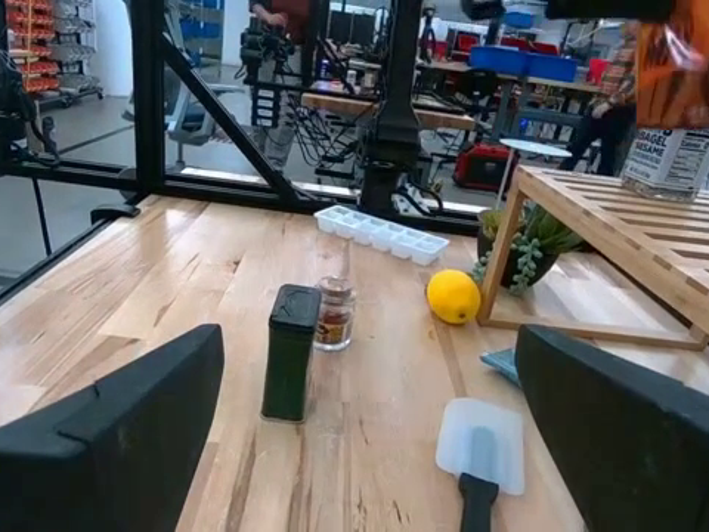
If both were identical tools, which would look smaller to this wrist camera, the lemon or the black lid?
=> the lemon
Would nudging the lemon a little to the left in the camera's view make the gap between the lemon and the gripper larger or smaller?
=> smaller
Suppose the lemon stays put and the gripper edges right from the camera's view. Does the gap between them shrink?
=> yes
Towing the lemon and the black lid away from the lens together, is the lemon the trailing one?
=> no
